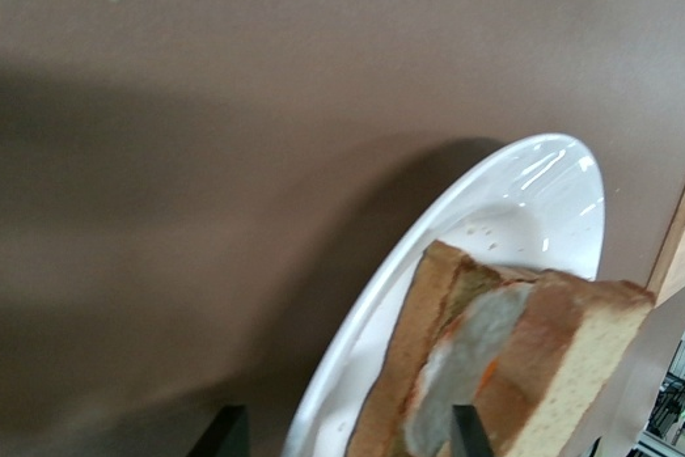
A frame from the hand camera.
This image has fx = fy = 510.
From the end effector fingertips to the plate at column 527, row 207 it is 4.6 in.
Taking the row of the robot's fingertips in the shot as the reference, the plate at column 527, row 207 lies above it.
